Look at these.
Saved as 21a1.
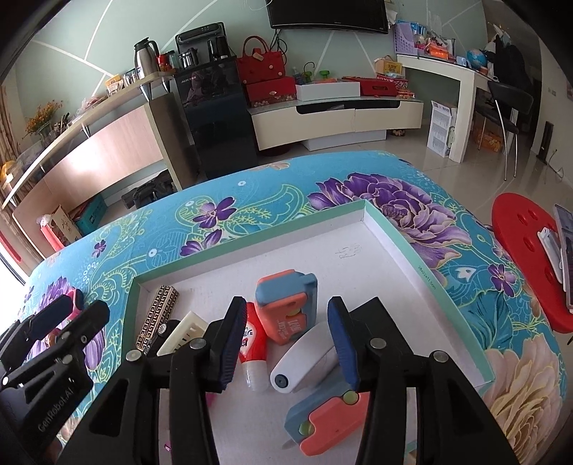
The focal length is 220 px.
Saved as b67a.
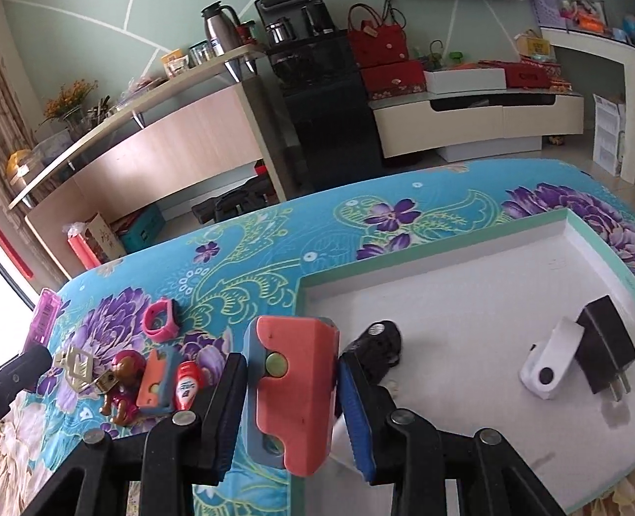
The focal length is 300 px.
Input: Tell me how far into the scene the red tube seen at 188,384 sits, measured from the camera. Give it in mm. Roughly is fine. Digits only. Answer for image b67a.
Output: 220
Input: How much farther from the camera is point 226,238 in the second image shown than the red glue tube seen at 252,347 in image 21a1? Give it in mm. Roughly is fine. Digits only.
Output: 252
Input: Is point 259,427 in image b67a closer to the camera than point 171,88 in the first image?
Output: Yes
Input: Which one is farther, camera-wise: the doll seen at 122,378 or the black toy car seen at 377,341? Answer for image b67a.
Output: doll
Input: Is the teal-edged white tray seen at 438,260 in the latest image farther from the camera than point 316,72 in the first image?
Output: No
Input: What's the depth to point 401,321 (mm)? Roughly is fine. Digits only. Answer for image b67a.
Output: 233
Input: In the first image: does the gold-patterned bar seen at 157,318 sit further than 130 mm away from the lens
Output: Yes
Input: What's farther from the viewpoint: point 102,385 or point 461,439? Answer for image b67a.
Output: point 102,385
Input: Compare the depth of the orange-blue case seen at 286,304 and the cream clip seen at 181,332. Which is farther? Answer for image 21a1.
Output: cream clip
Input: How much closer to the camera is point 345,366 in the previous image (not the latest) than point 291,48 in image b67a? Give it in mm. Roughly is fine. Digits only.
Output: 869
